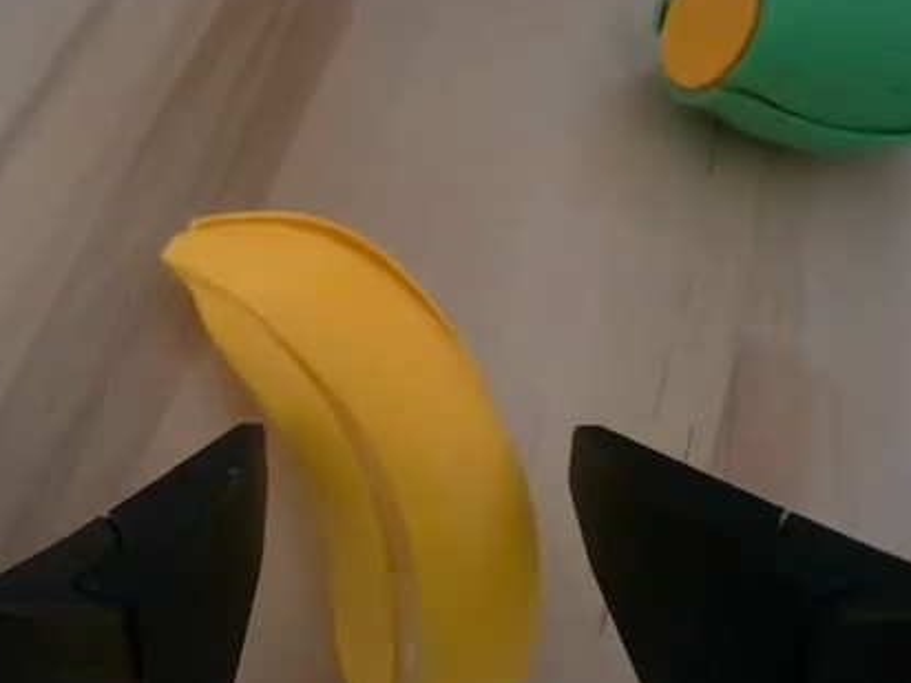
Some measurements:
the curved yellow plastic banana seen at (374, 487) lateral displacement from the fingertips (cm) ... left: 0.7
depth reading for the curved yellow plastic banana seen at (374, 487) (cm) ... 11.3
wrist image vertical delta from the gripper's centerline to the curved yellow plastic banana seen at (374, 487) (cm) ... down: 0.5
